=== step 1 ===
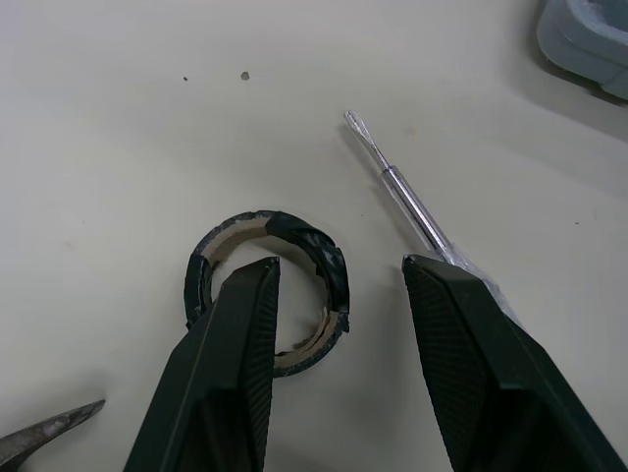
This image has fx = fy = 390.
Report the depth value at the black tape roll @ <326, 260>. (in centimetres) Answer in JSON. {"answer_cm": 10.2}
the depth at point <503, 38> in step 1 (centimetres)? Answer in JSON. {"answer_cm": 12.9}
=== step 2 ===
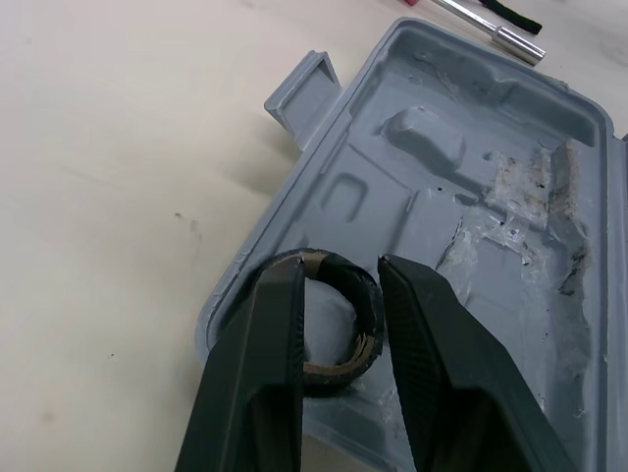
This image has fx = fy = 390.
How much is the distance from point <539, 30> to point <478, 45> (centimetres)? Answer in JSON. {"answer_cm": 10.3}
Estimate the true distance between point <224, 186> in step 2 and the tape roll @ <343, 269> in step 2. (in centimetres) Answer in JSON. {"answer_cm": 6.1}
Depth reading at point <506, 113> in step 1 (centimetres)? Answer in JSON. {"answer_cm": 12.2}
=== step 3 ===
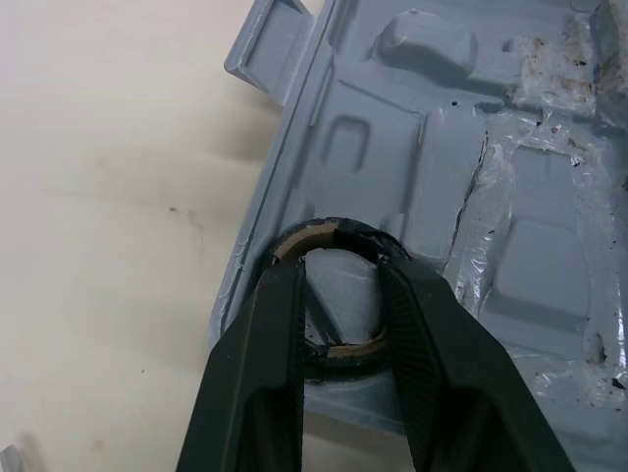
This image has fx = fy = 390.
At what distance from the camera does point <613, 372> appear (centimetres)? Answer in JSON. {"answer_cm": 9.5}
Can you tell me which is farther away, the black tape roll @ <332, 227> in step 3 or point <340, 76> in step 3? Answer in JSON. {"answer": "point <340, 76> in step 3"}
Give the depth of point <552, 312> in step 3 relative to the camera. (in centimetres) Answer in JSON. {"answer_cm": 10.1}
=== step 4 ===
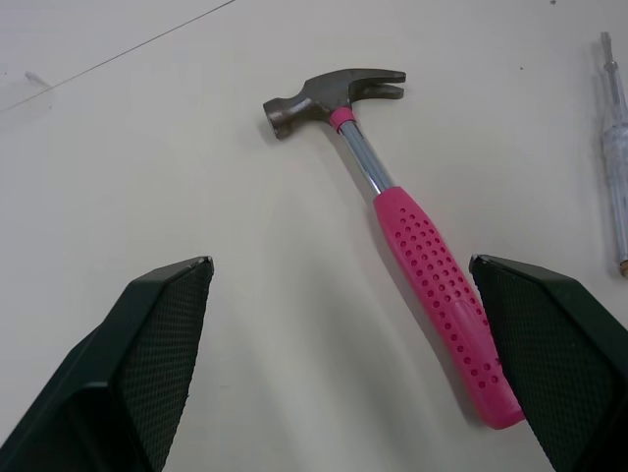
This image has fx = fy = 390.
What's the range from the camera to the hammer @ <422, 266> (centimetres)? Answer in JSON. {"answer_cm": 16.1}
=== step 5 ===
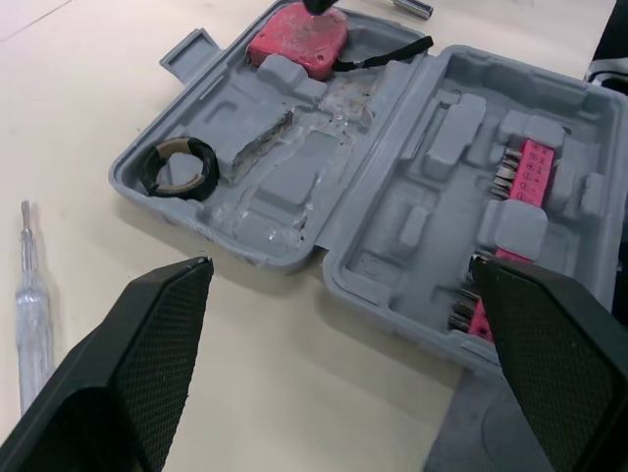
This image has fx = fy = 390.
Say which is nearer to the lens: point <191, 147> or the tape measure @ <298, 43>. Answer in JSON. {"answer": "point <191, 147>"}
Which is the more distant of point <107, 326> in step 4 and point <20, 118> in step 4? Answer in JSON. {"answer": "point <20, 118> in step 4"}
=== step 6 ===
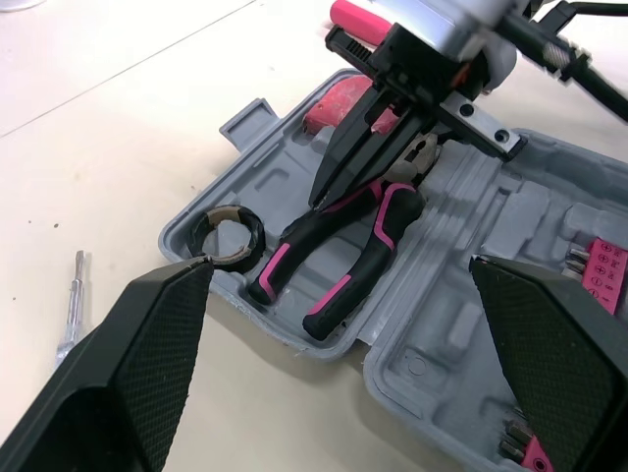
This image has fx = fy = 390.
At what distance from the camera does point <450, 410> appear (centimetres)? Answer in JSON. {"answer_cm": 15.4}
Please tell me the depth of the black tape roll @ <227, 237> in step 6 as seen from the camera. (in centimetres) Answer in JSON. {"answer_cm": 21.5}
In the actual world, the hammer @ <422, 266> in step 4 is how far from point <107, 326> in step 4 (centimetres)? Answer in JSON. {"answer_cm": 12.7}
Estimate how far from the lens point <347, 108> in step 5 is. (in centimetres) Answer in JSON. {"answer_cm": 23.9}
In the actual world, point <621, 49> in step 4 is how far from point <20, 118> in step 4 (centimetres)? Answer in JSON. {"answer_cm": 38.3}
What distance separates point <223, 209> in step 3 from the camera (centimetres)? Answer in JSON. {"answer_cm": 12.8}
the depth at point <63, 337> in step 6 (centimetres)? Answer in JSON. {"answer_cm": 19.6}
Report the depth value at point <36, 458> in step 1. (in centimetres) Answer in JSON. {"answer_cm": 9.8}
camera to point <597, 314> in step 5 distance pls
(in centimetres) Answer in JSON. {"answer_cm": 6.5}
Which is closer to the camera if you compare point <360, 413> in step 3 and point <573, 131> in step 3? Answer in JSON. {"answer": "point <360, 413> in step 3"}
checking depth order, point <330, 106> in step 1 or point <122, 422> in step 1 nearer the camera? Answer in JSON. {"answer": "point <122, 422> in step 1"}
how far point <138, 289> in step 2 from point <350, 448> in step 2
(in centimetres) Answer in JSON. {"answer_cm": 7.9}
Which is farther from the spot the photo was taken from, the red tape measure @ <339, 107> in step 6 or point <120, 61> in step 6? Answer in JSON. {"answer": "point <120, 61> in step 6"}
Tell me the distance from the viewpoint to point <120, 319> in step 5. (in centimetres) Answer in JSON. {"answer_cm": 6.6}
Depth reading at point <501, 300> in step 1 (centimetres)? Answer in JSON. {"answer_cm": 10.8}
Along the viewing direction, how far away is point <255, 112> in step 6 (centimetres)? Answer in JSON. {"answer_cm": 26.6}
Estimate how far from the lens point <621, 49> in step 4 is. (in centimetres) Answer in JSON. {"answer_cm": 19.7}
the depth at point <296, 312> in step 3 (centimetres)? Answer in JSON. {"answer_cm": 7.2}
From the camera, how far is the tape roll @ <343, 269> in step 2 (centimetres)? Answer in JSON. {"answer_cm": 11.7}
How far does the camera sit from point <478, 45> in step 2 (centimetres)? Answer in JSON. {"answer_cm": 19.6}
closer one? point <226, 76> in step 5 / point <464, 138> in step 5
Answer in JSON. {"answer": "point <464, 138> in step 5"}
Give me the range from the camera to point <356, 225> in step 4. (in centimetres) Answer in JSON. {"answer_cm": 19.0}
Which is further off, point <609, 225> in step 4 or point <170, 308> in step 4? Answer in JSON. {"answer": "point <609, 225> in step 4"}
